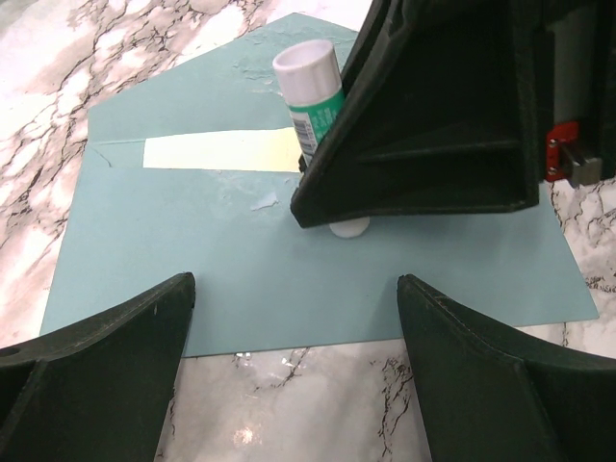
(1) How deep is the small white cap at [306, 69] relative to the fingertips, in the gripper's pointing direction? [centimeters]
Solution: 2.7 centimeters
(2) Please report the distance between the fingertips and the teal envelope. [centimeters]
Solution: 0.8 centimeters
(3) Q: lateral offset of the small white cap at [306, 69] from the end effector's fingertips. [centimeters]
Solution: 0.5 centimeters to the right
